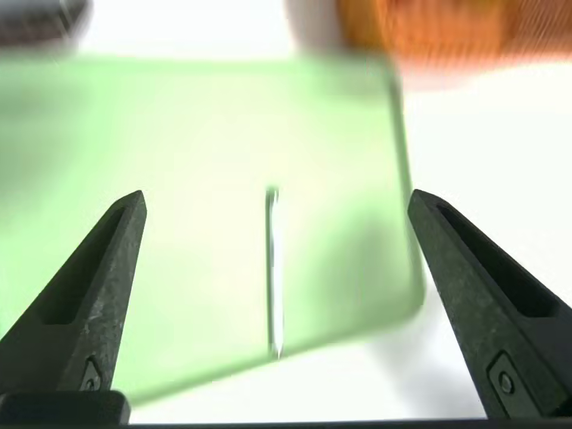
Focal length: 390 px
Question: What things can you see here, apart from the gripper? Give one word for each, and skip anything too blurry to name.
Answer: tray, stick, basket, table

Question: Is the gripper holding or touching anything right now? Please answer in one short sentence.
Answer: The gripper isn't holding anything.

Question: What is the depth value of the pen located at [274, 274]?
Answer: 33.9 cm

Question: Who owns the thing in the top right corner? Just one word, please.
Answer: Unknown

